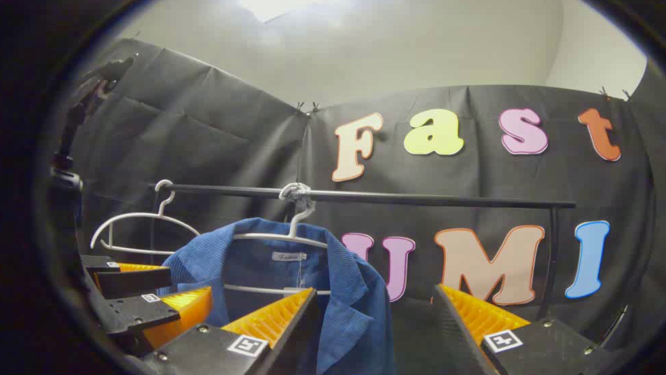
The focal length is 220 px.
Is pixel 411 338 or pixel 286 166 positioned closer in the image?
pixel 411 338

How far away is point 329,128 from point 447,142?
2.191 feet

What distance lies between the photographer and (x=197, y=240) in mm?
252

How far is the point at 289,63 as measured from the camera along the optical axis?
1216 mm

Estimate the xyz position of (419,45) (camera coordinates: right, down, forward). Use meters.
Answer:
(0.420, -0.903, 0.887)

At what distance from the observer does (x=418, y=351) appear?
49.8 centimetres

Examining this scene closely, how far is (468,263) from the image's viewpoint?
1.705 ft

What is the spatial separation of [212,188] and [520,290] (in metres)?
0.85

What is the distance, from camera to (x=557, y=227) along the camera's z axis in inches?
8.45

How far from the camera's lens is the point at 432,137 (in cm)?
77.7

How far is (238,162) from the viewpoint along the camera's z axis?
91.7 cm

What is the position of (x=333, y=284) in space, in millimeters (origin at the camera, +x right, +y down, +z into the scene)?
(-5, 164, 296)

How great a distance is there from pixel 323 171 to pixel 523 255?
930 mm

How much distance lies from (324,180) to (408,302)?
705 millimetres

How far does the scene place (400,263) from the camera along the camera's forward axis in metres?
0.67

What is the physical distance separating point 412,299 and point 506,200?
1.729 ft

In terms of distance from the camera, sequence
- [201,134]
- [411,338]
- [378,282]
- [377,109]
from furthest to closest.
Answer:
[377,109] > [201,134] > [411,338] > [378,282]

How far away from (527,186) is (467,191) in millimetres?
217

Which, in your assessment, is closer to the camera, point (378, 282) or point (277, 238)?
point (277, 238)

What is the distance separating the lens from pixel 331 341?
0.25 meters

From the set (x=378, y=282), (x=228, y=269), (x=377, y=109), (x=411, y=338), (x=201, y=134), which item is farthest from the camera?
(x=377, y=109)

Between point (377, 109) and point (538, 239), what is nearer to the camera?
point (538, 239)

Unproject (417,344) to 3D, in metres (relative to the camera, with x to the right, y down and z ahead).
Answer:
(0.257, 0.609, 0.512)
